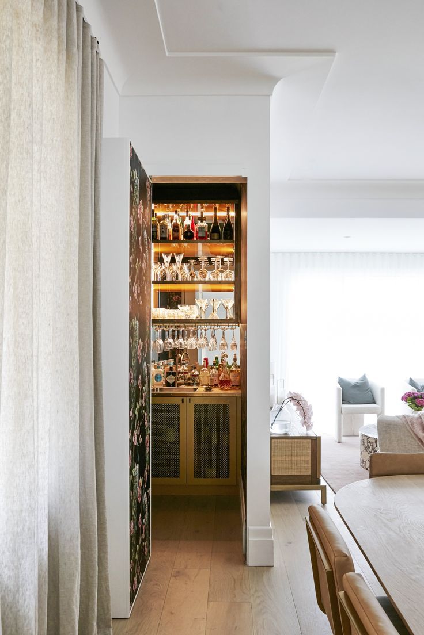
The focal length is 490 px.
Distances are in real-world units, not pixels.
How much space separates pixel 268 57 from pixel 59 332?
2.07m

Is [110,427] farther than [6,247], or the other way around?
[110,427]

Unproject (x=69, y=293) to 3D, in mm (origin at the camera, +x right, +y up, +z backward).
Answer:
(-512, 88, -1775)

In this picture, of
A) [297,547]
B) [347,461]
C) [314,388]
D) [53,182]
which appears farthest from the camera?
[314,388]

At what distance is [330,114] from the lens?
3.79 metres

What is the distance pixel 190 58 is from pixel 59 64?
4.34ft

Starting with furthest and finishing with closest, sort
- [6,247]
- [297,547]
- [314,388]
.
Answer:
[314,388] → [297,547] → [6,247]

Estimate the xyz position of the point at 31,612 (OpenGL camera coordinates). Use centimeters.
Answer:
(-51, -83, -139)

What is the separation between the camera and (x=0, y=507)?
1.37 metres

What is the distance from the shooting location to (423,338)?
8.21m

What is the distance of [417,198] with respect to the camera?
567cm

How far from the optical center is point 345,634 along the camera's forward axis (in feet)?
4.06

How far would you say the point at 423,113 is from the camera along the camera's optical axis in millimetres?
3744

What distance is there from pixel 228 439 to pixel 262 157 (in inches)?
88.0

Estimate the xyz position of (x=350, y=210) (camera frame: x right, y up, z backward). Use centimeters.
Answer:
(161, 125, -571)

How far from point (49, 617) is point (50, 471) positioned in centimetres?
50

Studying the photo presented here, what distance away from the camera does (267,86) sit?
10.2 ft

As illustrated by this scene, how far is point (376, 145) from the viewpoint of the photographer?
4461mm

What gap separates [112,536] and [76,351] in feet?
3.62

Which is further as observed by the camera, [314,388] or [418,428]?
[314,388]

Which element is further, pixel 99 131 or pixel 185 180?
pixel 185 180

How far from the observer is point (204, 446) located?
4.06m

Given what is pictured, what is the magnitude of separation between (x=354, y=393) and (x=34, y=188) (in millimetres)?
6250
